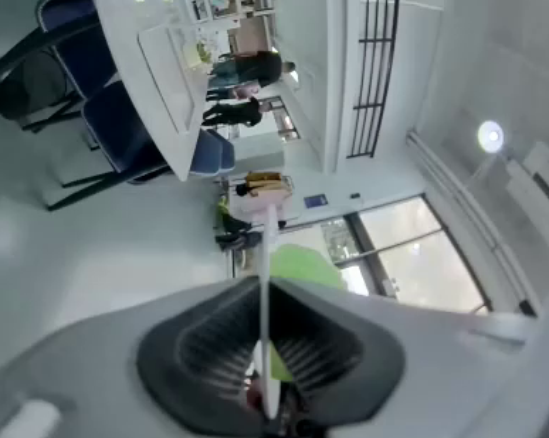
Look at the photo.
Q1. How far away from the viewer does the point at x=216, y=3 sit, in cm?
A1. 196.9 cm

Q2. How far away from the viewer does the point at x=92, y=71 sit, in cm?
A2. 54.7 cm

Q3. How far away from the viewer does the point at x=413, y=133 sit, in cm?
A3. 449.0 cm

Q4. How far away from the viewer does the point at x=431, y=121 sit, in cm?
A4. 408.7 cm

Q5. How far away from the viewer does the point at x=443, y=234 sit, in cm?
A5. 401.5 cm

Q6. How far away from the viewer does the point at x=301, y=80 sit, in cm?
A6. 440.0 cm

